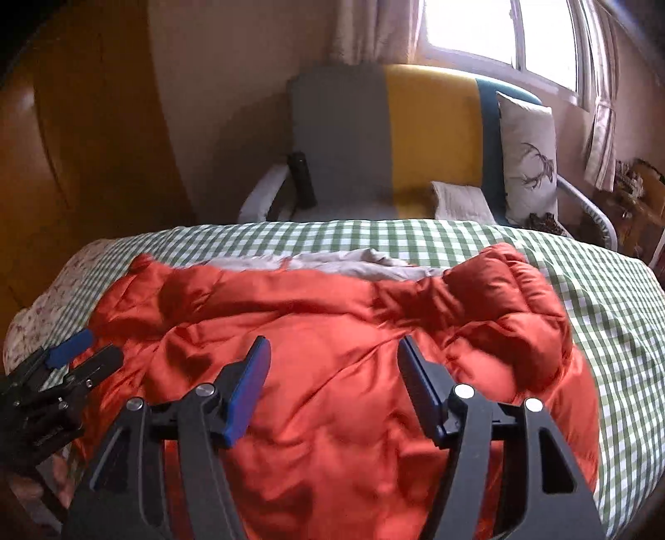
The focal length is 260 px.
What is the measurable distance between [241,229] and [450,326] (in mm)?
417

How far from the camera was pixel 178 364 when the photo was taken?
163 mm

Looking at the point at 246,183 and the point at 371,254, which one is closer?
the point at 371,254

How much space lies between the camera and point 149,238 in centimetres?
50.5

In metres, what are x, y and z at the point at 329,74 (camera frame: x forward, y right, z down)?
(0.751, -0.012, -0.768)

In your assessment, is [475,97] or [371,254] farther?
[475,97]

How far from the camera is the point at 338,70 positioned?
2.401ft

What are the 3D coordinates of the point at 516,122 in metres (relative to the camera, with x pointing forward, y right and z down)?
(0.642, 0.682, -0.580)

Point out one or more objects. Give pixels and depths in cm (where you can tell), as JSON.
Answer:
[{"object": "folded cloth", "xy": [461, 201], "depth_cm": 78.2}, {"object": "dark bottle", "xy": [303, 178], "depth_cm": 89.9}, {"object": "wooden wardrobe", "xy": [83, 124]}, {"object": "green checked bed cover", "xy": [615, 299]}, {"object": "deer-print cushion", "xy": [530, 162], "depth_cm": 68.3}, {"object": "armchair", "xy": [386, 137], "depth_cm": 84.0}]

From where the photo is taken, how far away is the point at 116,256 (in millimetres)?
465

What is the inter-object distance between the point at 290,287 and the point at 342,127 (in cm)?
85.7

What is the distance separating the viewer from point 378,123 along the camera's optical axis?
81.7 cm

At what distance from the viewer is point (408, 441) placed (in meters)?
0.115

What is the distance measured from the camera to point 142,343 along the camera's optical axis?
19.6 cm

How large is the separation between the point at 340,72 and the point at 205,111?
77.2 cm

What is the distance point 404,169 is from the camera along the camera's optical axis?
893 mm

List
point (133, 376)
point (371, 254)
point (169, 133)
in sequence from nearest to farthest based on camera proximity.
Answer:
point (133, 376)
point (371, 254)
point (169, 133)

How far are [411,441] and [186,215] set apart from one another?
5.783 feet
